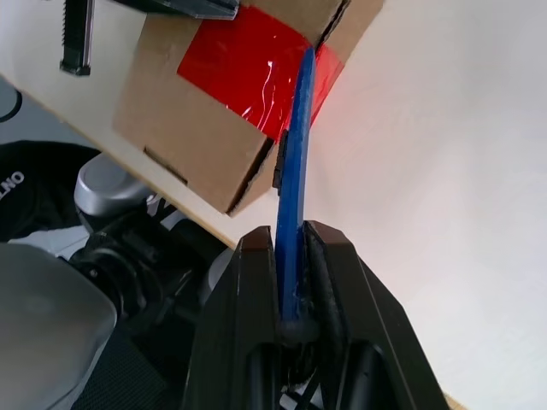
### The spot at <264, 165> is how far from the camera?
153 millimetres.

### Give the 3D distance separating the spot at <35, 318> and the spot at <530, 15>.
344 millimetres.

### Could you estimate how far the spot at <401, 196> is from the camera?
211 millimetres.

### Which of the spot at <255, 239> and the spot at <533, 93> is at the greater distance from the camera?
The spot at <533, 93>.

